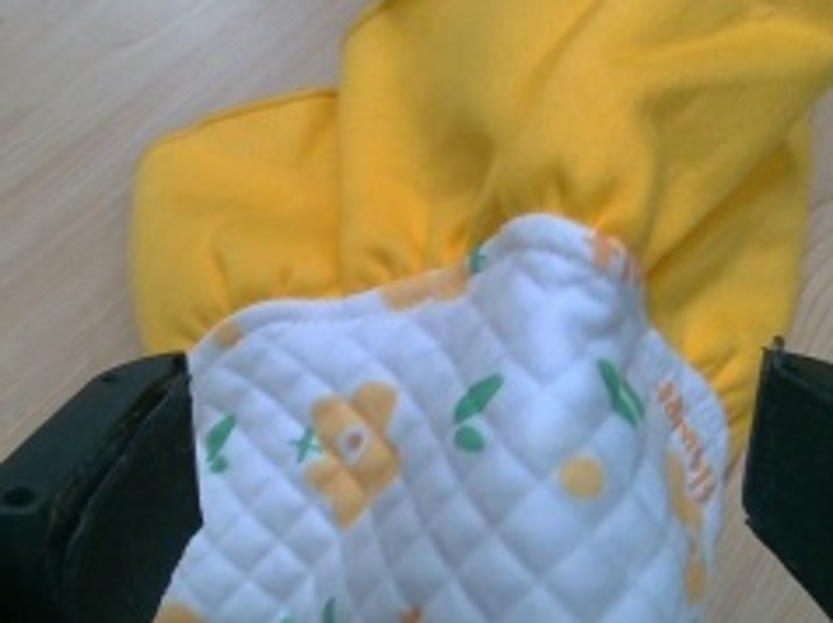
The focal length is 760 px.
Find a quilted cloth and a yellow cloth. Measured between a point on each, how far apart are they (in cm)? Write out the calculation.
Quilted cloth: pixel (460, 428), depth: about 13.0 cm
Yellow cloth: pixel (586, 75), depth: about 12.8 cm
Offset across the image: about 6.4 cm
Depth offset = 13.0 - 12.8 = 0.2 cm
Straight-line distance = sqrt(offset across the image^2 + depth offset^2) = sqrt(6.4^2 + 0.2^2) = 6.4 cm
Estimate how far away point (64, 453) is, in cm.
7.3
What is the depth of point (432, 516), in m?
0.131
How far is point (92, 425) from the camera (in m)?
0.079
